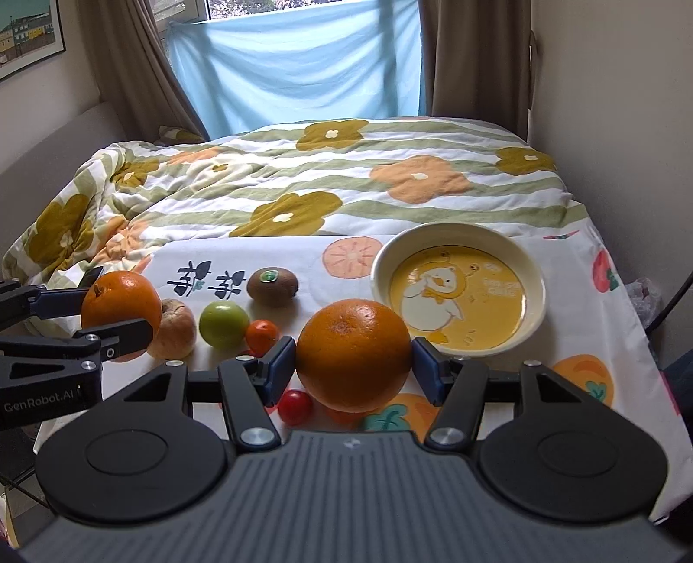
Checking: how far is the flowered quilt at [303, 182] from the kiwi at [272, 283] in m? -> 0.655 metres
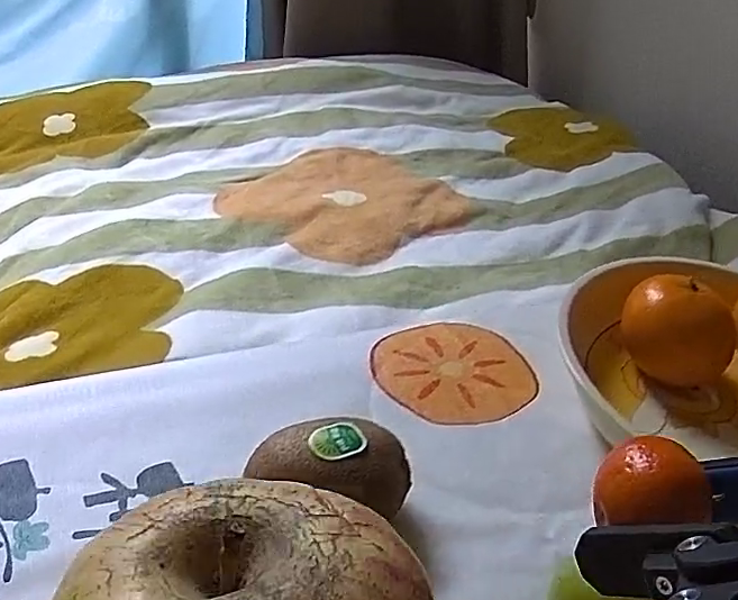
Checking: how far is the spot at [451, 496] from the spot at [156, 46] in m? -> 1.442 metres
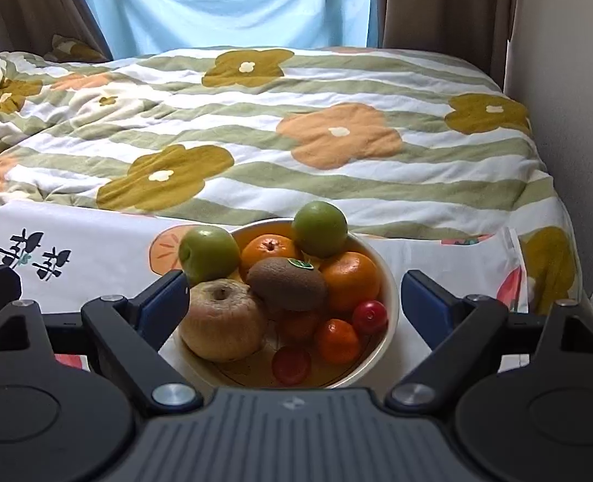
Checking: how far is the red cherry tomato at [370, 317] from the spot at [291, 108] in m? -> 0.790 metres
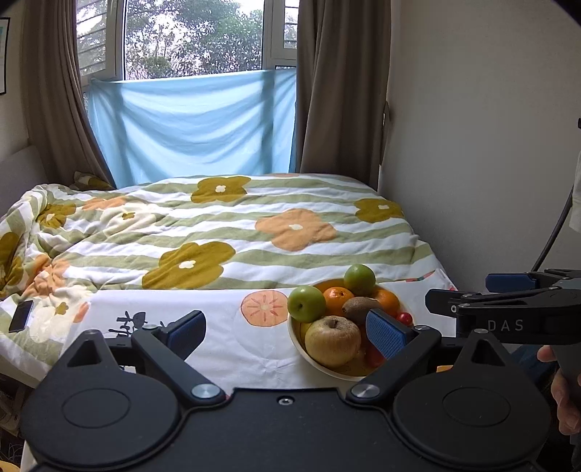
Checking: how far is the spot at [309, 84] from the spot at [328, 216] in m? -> 0.804 metres
